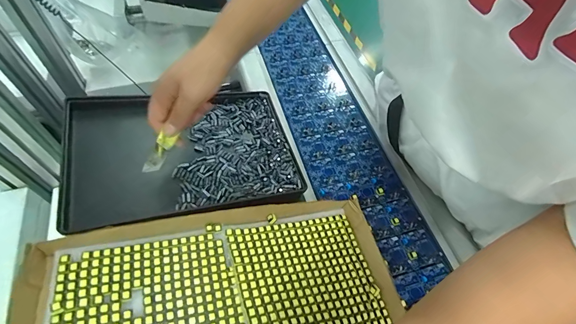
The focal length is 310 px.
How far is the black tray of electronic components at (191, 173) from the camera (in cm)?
43.3
